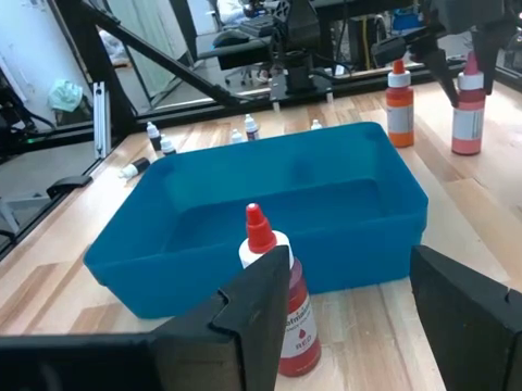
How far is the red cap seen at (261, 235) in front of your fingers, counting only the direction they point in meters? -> 0.052 metres.
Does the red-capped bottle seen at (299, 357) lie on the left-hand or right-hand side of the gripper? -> Left.
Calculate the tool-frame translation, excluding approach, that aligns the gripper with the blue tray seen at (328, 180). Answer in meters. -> 0.006 metres right, 0.074 metres down.
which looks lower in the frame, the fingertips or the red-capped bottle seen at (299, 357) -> The red-capped bottle seen at (299, 357).
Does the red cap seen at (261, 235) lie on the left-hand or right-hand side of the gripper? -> Left.
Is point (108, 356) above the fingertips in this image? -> No.
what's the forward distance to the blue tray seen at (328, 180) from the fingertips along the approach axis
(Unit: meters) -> 0.306 metres.
